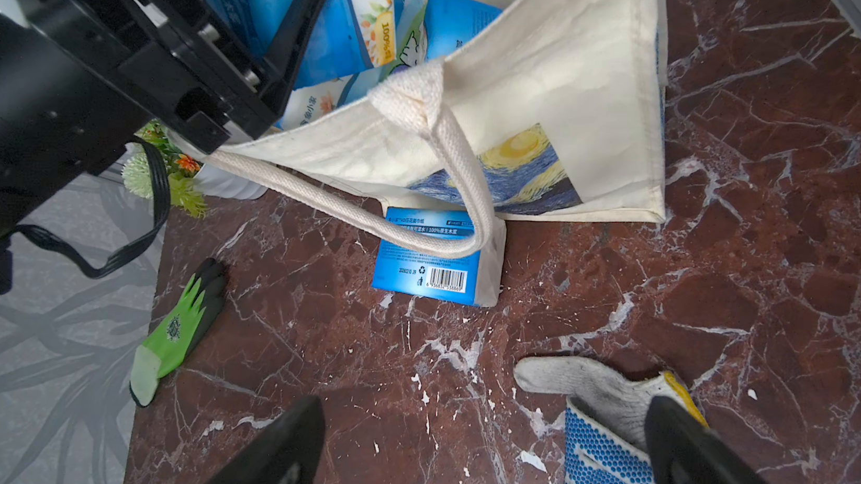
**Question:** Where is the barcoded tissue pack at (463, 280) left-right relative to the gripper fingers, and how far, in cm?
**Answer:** left 2.0 cm

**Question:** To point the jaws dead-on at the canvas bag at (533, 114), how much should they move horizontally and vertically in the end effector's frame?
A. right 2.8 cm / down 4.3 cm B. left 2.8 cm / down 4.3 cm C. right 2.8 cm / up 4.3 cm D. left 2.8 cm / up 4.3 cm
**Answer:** C. right 2.8 cm / up 4.3 cm

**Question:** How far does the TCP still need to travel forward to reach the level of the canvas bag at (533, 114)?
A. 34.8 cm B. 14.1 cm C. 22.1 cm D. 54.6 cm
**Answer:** B. 14.1 cm

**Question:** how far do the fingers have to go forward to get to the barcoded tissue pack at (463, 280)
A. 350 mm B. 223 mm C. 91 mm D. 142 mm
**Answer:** B. 223 mm

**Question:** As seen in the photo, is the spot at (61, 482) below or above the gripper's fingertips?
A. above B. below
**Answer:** B. below

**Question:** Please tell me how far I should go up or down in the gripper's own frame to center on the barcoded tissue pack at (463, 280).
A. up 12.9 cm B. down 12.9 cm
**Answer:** B. down 12.9 cm

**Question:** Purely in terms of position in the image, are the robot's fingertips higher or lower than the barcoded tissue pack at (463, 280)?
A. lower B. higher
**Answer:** A. lower

